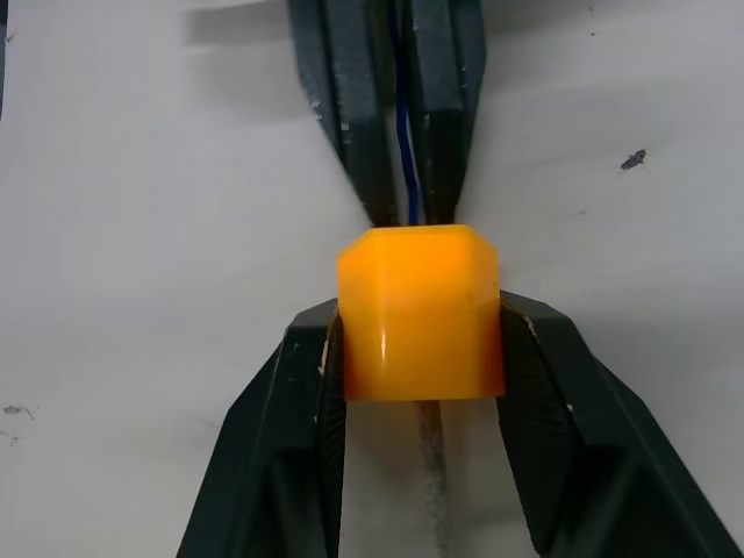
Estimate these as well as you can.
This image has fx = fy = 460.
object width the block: 2.9 centimetres.
